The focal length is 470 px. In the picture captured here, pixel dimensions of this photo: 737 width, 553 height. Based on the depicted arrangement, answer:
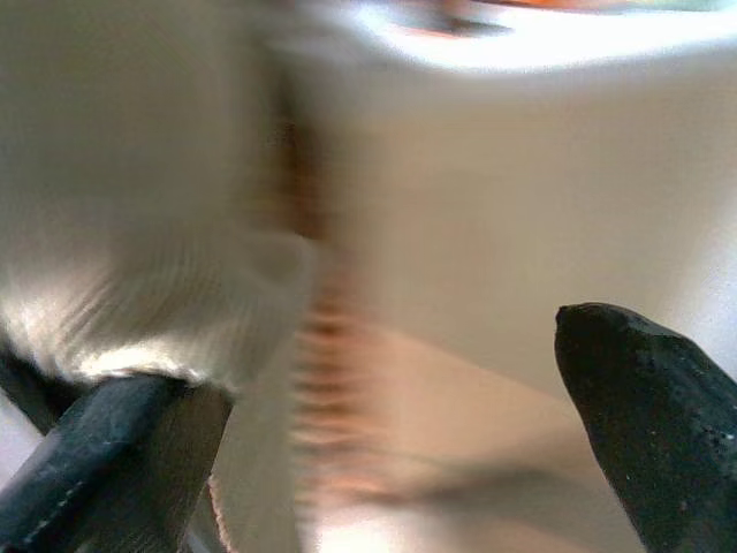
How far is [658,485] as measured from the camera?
7.0 centimetres

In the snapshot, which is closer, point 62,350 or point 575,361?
point 62,350

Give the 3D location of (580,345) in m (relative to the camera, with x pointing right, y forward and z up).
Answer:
(0.043, 0.091, -0.015)

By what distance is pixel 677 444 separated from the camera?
0.065 meters

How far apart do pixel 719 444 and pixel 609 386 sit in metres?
0.024

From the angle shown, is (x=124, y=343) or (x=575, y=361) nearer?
(x=124, y=343)

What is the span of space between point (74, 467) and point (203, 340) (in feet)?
0.075

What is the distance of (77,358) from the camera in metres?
0.067

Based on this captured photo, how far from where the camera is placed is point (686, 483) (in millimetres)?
63

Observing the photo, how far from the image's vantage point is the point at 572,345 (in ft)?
0.307

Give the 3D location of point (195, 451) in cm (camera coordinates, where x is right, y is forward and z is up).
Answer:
(-2.4, 6.5, -2.6)

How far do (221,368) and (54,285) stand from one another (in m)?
0.028

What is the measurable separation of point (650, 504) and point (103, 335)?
0.087 metres

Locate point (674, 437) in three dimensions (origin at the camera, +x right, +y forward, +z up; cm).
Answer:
(4.4, 6.5, -2.4)

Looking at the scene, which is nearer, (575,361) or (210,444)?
(210,444)

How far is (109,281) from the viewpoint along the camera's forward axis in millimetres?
71

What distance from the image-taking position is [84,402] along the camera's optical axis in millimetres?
57

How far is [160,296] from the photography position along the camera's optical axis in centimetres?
7.3

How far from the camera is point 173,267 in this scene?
0.077 m
